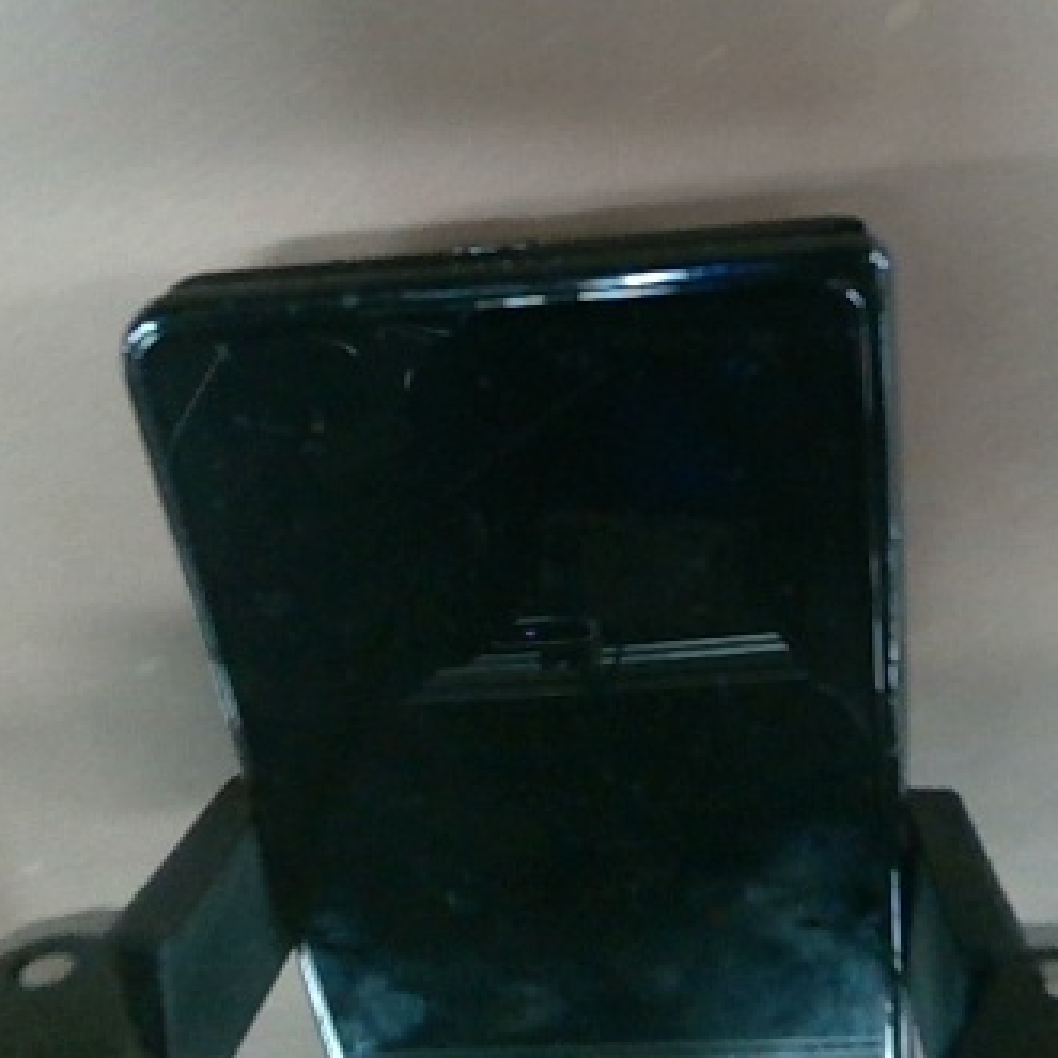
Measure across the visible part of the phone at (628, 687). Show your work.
True span ≈ 6.8 cm
Edges: (225, 702), (898, 678)
Span in the image = √((898 - 225)² + (702 - 678)²) = 673 px
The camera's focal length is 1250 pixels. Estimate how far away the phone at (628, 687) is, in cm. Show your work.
Depth = focal length · true span / span in the image = 1250 · 6.8 / 673 = 12.6 cm
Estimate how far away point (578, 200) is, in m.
0.133
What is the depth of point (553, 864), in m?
0.131
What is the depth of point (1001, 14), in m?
0.125
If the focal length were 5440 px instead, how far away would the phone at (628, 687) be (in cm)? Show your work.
Depth = focal length · true span / span in the image = 5440 · 6.8 / 673 = 55.0 cm
